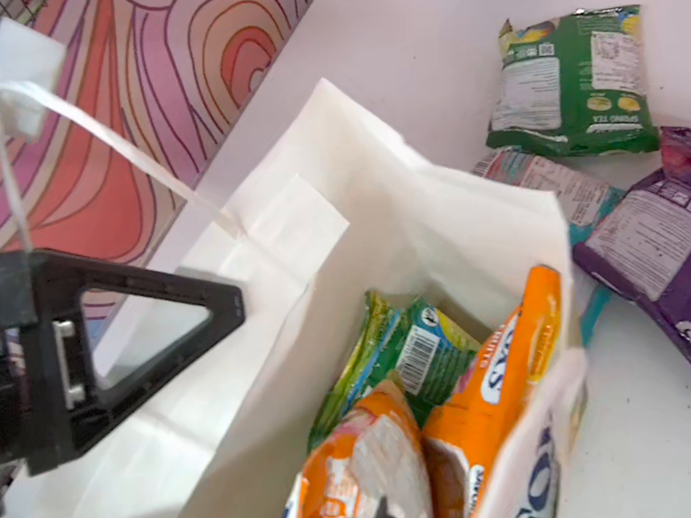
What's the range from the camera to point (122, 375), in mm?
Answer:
216 millimetres.
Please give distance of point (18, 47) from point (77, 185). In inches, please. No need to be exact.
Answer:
17 inches.
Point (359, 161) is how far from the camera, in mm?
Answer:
243 millimetres.
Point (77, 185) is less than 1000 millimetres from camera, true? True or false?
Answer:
True.
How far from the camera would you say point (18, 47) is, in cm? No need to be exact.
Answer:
18 centimetres.
